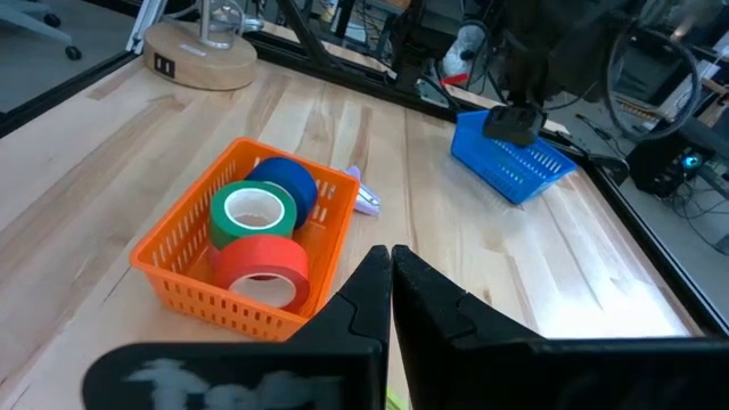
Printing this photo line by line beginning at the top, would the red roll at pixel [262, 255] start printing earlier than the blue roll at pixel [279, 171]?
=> No.
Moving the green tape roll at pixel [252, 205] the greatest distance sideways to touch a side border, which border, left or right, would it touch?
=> Right.
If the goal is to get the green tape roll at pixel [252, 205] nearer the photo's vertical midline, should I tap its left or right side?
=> Left.
